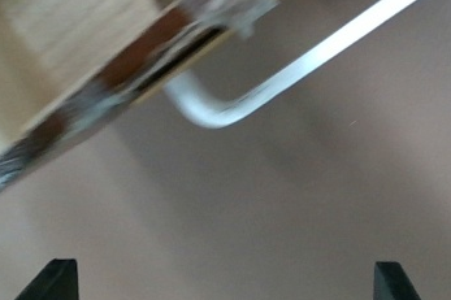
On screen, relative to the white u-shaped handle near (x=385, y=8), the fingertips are lower.
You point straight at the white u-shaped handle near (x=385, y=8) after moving 56 mm right and 88 mm up.
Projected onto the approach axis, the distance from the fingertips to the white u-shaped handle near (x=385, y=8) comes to 27 mm.
